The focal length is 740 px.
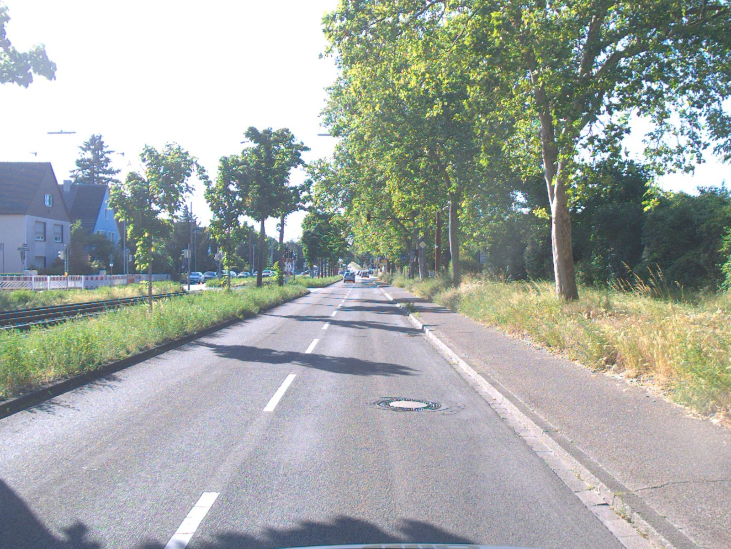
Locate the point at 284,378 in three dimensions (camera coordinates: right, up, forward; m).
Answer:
(-1.18, -1.43, 10.78)

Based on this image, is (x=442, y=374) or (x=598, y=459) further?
(x=442, y=374)

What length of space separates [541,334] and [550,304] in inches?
74.0

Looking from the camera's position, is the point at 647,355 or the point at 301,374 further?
the point at 301,374

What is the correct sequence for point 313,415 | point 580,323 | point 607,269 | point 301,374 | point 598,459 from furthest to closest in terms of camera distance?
point 607,269, point 580,323, point 301,374, point 313,415, point 598,459

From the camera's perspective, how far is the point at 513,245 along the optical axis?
4742 cm

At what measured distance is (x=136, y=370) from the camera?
11.3m

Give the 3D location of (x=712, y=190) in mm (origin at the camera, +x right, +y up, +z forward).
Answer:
(12196, 2816, 25625)

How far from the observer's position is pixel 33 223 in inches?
2703

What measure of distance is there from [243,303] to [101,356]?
13901 millimetres

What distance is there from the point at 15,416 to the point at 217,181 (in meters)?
22.3

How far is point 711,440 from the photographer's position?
20.8ft

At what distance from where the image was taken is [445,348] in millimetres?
15480

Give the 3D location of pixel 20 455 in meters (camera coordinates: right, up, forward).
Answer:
(-2.82, -1.41, 6.12)

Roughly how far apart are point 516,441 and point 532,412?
1.25 metres

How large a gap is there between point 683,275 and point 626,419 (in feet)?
57.1

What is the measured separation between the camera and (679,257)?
25034 millimetres

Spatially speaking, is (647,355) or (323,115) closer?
(647,355)

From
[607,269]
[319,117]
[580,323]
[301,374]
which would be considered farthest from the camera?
[319,117]

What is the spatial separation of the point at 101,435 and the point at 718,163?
13.7 m

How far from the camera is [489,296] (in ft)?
72.3

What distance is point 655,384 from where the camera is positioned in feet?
29.7

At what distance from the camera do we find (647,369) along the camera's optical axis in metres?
9.87
